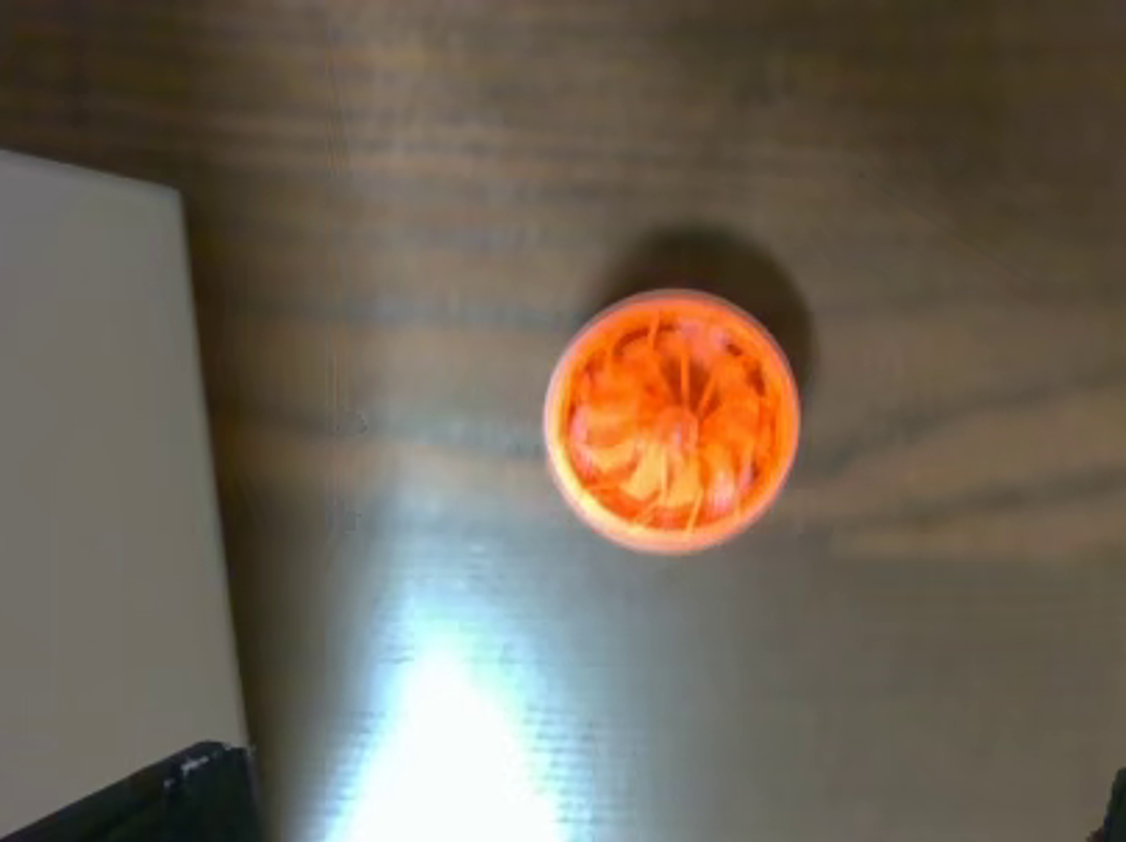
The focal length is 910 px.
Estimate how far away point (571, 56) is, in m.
0.189
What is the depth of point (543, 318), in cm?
20.0
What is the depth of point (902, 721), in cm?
22.6
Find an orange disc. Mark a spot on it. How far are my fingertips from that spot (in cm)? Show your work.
Where the fingertips would meet: pixel (671, 827), depth ≈ 9.5 cm
Orange disc: pixel (671, 398), depth ≈ 18.1 cm
Ahead = object depth - fingertip depth = 18.1 - 9.5 = 8.6 cm
Right of the fingertips ≈ 0.0 cm
Down from the fingertips ≈ -5.4 cm
Total distance = √(ahead² + right² + down²) = √(8.6² + 0.0² + (-5.4)²) = 10.2 cm
